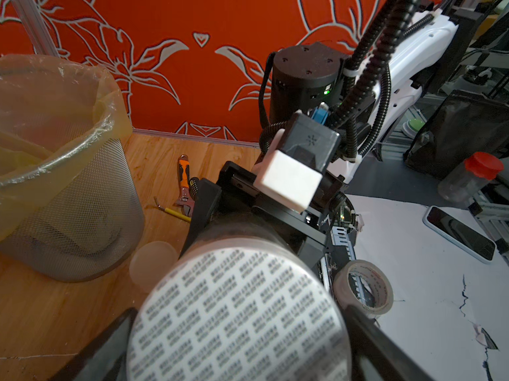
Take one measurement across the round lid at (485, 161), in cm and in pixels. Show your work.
Actual size: about 6.6 cm
Opposite edges: (477, 176), (490, 154)
Size in pixels = sqrt((490 - 477)^2 + (176 - 154)^2) = 26 px
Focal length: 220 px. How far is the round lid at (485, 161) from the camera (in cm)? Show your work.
Depth = focal length * actual size / size in pixels = 220 * 6.6 / 26 = 55.8 cm
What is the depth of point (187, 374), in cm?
7.0
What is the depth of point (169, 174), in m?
0.628
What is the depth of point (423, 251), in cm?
53.1
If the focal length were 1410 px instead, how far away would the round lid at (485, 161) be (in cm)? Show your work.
Depth = focal length * actual size / size in pixels = 1410 * 6.6 / 26 = 357.9 cm
